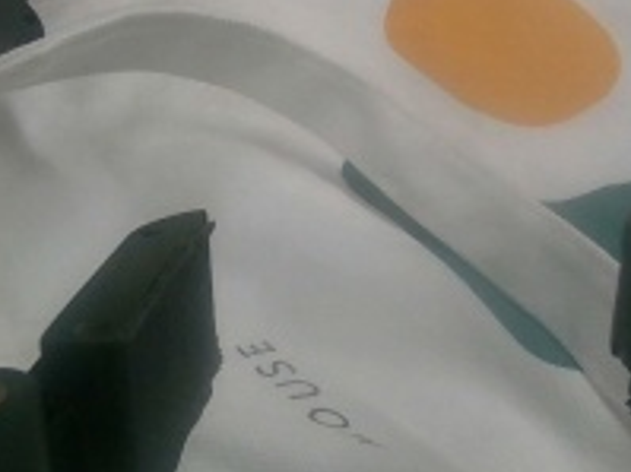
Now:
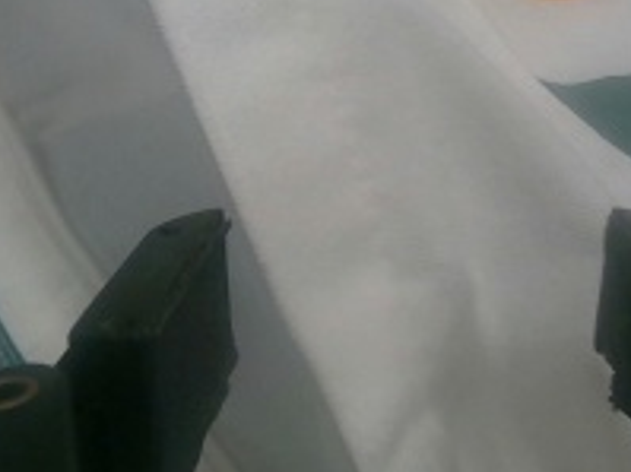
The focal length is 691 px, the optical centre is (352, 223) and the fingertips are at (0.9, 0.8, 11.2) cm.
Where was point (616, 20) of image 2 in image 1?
[609, 138]
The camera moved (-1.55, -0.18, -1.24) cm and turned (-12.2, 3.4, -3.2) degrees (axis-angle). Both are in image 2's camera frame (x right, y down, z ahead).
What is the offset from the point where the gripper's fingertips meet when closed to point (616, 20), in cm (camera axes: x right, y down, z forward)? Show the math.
Match in image 1: (609, 138)
Lens distortion: small
Corrected for the turn = (609, 138) rotated by (12.2, -3.4, 3.2) degrees = (583, 0)
Disparity in x = 583 - 616 = -33 px
Pixels from centre = 583 - 352 = 231 px
Depth = (focal length * move right - pixels from centre * move ahead) / disparity = (691 * (-1.55) - 231 * (-1.24)) / (-33) = (-1071.05 - (-286.44)) / (-33) = -784.61 / (-33) = 23.8 cm
Right of the camera ≈ 9.2 cm
Down from the camera ≈ -7.1 cm
Offset = (right, down, depth) - fingertips = (9.2, -7.1, 23.8) - (0.9, 0.8, 11.2) = (8.3, -7.9, 12.6) cm
Would closing now pinch that exact spot? no
